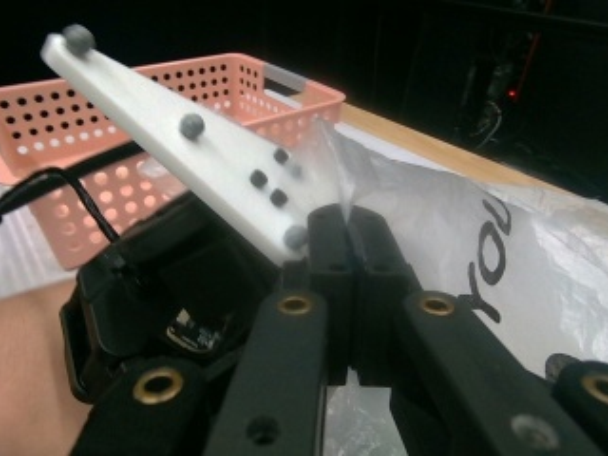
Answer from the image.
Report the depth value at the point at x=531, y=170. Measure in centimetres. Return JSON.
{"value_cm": 167.0}
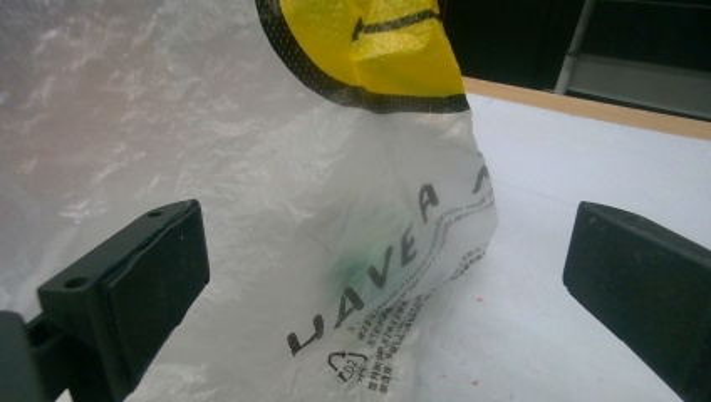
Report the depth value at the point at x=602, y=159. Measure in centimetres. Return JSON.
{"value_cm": 27.4}
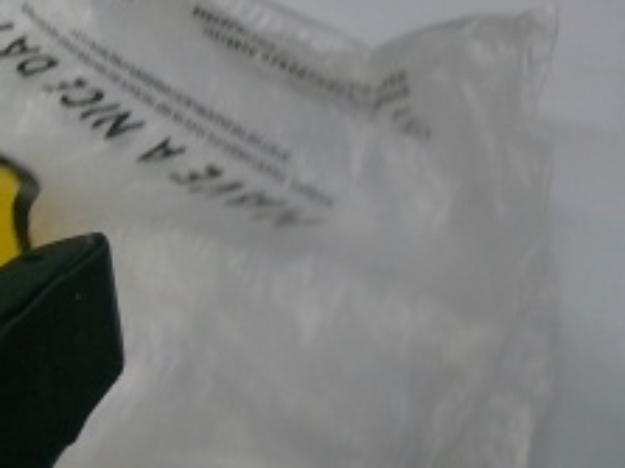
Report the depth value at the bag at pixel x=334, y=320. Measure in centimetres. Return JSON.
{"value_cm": 15.7}
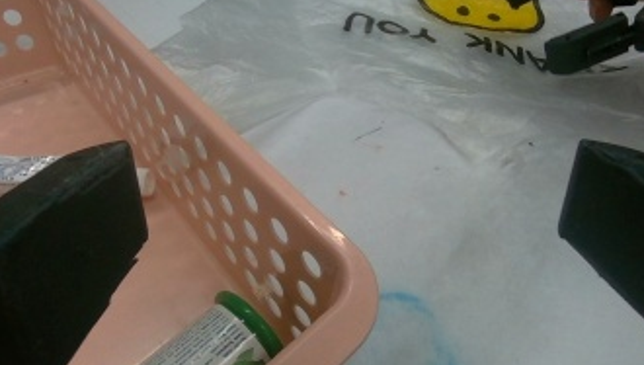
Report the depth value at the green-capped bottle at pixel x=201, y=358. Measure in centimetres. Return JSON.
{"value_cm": 13.2}
